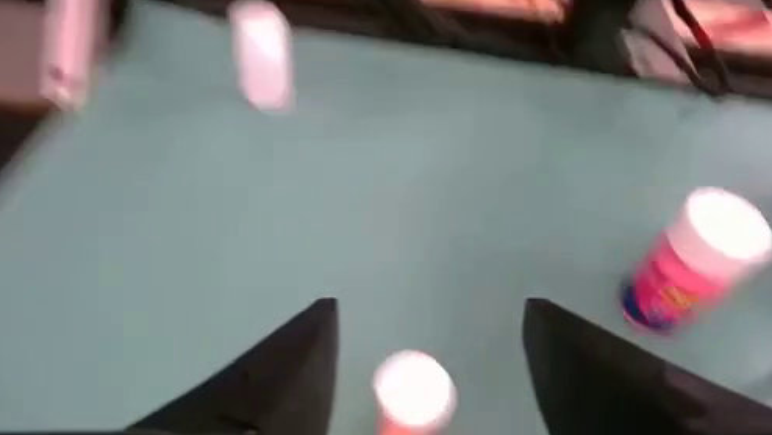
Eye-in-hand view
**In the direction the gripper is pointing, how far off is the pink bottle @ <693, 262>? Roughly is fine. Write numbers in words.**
one hundred twelve millimetres

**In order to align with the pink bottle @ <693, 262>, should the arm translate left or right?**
right

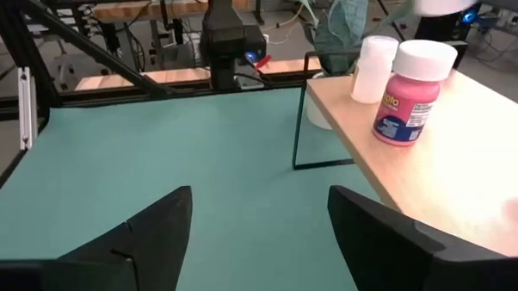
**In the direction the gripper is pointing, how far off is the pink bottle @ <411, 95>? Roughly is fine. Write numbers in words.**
one hundred fourteen millimetres

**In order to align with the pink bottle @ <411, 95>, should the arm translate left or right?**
right

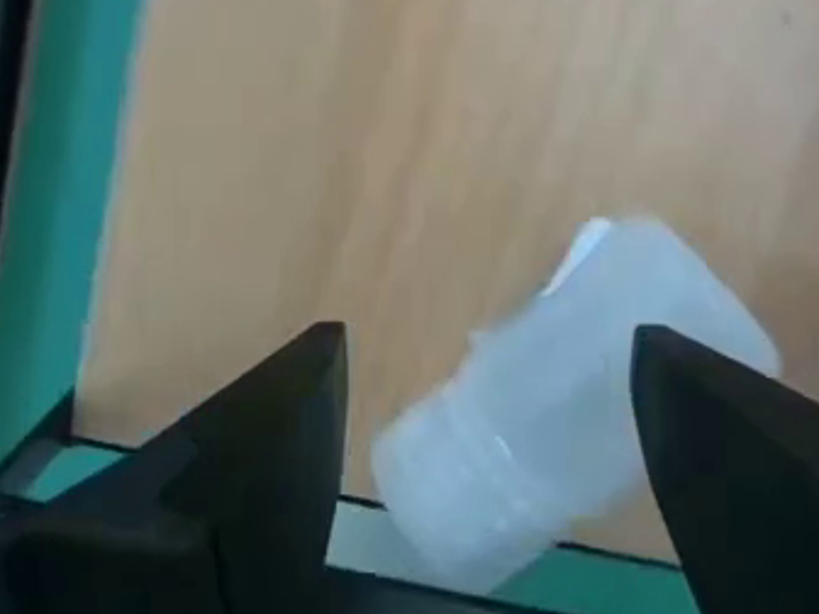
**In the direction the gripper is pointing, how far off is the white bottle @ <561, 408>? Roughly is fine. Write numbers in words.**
twenty-three millimetres

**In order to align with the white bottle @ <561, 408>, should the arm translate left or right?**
right

